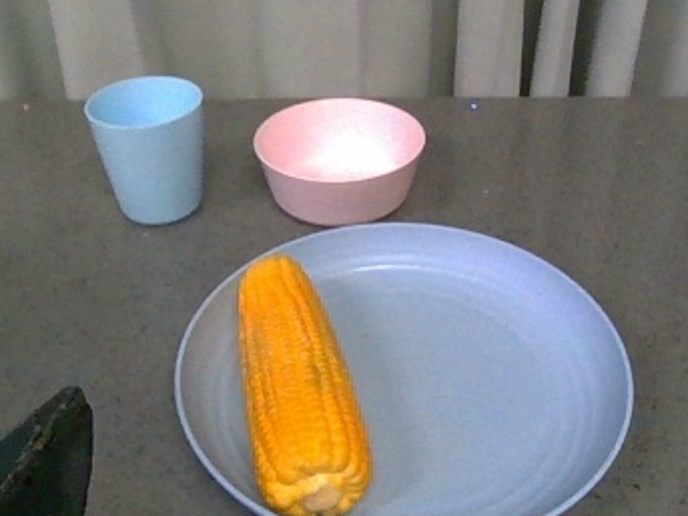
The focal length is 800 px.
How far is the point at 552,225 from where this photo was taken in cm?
54.4

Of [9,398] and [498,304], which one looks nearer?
[9,398]

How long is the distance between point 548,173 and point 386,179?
0.151m

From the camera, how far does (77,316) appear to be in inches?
18.69

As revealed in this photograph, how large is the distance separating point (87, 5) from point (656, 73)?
1.652 feet

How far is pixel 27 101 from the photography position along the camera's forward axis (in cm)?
71.9

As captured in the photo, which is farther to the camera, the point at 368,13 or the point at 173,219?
the point at 368,13

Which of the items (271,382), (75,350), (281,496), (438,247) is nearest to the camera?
(281,496)

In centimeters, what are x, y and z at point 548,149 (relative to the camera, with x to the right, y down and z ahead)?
(16.3, -8.7, 63.4)

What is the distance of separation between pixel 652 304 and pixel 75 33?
51.0cm

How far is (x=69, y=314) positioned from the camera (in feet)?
1.558

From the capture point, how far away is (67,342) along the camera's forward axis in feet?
1.493

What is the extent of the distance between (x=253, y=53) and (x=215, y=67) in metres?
0.043

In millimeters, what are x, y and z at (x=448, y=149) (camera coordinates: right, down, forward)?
(83, -87, 635)

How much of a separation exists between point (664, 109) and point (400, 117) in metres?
0.268

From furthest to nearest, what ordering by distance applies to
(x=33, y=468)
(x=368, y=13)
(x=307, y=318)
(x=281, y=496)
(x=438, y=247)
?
(x=368, y=13) > (x=438, y=247) > (x=307, y=318) > (x=281, y=496) > (x=33, y=468)

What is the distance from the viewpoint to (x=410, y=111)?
0.690 meters

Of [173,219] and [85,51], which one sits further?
[85,51]

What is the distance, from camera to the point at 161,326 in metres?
0.465

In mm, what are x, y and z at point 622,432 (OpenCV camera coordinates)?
(124, 77, 356)

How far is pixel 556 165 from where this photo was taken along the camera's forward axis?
2.008 feet

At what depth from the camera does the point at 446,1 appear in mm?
687

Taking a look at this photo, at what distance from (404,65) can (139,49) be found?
0.760ft
